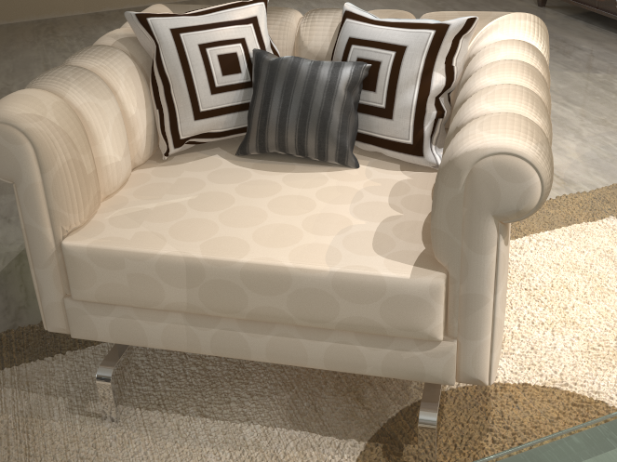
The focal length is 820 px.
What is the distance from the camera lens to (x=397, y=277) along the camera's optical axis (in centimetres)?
115

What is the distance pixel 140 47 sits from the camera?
1.49m

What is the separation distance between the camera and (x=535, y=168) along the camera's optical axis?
1.03 m

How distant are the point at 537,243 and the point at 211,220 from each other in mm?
853

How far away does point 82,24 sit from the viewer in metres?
3.64

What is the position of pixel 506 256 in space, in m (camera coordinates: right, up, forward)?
(0.27, -0.03, 1.12)

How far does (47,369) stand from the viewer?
5.01 ft

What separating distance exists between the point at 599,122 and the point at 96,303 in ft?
5.58

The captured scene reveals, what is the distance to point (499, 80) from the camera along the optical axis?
1228mm

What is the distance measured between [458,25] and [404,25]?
10cm

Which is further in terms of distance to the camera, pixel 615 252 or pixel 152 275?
pixel 615 252

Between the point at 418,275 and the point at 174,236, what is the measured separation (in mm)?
376

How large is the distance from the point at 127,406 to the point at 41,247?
1.06 ft

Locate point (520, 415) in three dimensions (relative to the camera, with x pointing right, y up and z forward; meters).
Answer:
(0.35, -0.30, 1.37)

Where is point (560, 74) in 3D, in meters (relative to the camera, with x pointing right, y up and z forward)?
(0.87, 0.54, 2.81)

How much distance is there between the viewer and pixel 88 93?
131 cm

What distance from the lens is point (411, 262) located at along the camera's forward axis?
3.83 feet

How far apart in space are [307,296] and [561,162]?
4.11 ft

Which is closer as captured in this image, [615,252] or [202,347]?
[202,347]

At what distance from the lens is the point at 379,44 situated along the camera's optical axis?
55.2 inches

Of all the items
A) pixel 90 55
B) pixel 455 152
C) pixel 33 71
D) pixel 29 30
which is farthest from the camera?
pixel 29 30

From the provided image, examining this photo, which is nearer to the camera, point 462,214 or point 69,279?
point 462,214

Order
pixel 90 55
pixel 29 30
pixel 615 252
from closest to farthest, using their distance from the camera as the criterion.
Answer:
pixel 90 55 → pixel 615 252 → pixel 29 30
